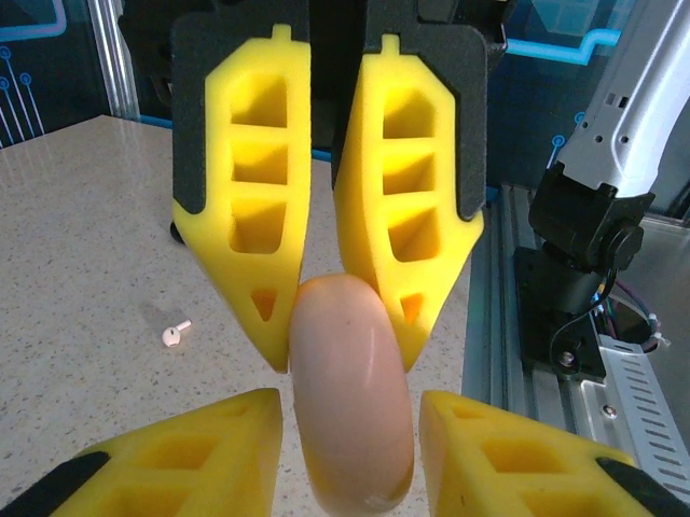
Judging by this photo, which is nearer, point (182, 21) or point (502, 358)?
point (182, 21)

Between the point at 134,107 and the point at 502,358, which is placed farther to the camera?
the point at 134,107

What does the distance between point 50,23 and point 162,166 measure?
30.5 cm

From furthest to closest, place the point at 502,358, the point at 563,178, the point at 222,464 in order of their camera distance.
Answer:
the point at 502,358 > the point at 563,178 > the point at 222,464

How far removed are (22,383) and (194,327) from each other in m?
0.127

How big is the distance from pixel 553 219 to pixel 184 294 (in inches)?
13.69

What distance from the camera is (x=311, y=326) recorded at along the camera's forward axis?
0.072 m

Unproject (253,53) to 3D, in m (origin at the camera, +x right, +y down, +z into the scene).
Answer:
(-0.017, -0.038, 0.078)

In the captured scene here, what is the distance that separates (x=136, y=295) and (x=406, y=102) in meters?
0.381

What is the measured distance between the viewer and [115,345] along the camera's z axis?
0.345 meters

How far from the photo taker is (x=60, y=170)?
23.15 inches

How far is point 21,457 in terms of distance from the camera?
265 mm

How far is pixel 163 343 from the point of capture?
1.157ft

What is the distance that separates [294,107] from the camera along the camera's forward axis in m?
0.079

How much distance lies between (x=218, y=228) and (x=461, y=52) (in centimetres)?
5.9

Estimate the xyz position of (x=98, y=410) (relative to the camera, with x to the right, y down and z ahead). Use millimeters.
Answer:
(-175, 109, 295)

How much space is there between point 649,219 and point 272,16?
737mm

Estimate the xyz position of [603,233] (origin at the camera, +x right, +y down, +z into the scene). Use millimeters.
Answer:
(211, -20, 341)

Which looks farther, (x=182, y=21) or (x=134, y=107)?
(x=134, y=107)

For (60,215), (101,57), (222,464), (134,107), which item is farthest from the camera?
(134,107)

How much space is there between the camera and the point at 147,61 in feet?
0.360

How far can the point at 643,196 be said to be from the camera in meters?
0.337

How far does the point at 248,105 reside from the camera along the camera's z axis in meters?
0.083
